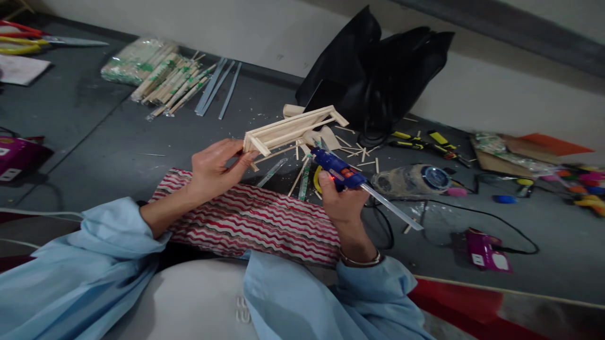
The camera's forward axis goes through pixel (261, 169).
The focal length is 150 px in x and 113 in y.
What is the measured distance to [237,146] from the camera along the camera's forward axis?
19.3 cm

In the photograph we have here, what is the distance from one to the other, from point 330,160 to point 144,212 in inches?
11.55

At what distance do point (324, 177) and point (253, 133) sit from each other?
0.15 m

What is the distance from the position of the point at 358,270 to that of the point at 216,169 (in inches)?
12.98

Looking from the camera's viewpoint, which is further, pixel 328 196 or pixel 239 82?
pixel 239 82

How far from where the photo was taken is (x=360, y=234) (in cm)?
24.2

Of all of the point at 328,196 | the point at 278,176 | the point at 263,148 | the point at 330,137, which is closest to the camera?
the point at 263,148

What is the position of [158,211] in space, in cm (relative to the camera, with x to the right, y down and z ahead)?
(-14.9, 8.1, 21.6)

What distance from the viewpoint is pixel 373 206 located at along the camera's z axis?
36.9 centimetres

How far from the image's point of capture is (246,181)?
0.34 meters

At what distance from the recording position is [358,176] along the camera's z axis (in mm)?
197

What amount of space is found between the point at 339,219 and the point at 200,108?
0.44m

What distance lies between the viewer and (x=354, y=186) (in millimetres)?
201

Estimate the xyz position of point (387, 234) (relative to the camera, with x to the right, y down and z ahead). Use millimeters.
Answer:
(296, 202, 352)

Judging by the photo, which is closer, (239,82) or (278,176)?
(278,176)

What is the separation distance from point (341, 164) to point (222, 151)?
0.17 metres

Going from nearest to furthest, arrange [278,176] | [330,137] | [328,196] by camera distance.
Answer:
[328,196], [278,176], [330,137]

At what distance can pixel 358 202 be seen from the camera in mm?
222

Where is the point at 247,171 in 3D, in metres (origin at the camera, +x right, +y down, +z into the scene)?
(-0.032, 0.007, 0.346)

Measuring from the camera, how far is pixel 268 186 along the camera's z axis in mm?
336

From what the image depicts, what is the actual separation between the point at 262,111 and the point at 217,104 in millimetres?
123

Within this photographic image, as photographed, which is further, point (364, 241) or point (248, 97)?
point (248, 97)

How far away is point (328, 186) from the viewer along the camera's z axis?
22.8 centimetres
